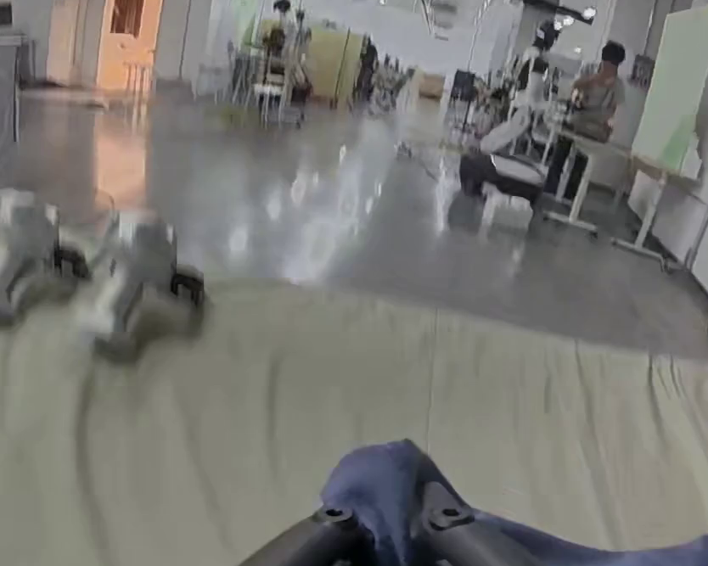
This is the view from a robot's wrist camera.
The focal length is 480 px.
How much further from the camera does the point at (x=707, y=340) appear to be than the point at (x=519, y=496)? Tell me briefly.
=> Depth difference is 1.60m.
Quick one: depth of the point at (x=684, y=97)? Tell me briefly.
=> The point at (x=684, y=97) sits about 3.08m away.
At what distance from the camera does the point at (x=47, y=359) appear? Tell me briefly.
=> Around 0.57m.
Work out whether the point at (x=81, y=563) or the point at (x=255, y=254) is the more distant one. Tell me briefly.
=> The point at (x=255, y=254) is more distant.
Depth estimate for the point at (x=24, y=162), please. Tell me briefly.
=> Roughly 2.88m.
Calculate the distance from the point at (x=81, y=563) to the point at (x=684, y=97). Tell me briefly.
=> Approximately 4.34m.
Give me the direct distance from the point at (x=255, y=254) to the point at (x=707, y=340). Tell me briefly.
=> Around 2.39m.
